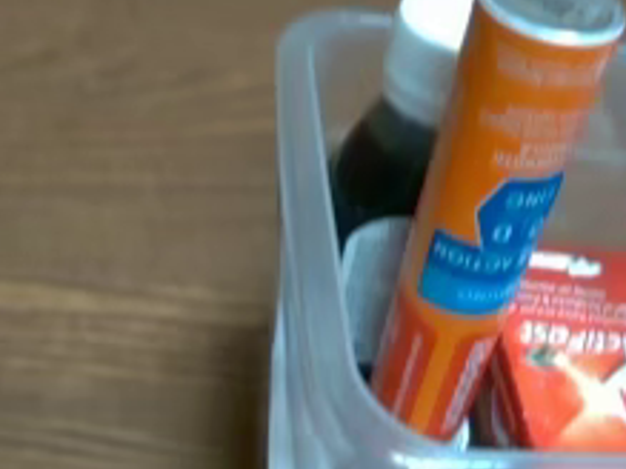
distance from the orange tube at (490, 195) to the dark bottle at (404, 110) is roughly 4cm
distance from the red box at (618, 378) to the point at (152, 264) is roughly 15cm
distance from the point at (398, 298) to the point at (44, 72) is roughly 20cm
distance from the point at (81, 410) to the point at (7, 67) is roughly 16cm
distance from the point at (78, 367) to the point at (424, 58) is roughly 13cm
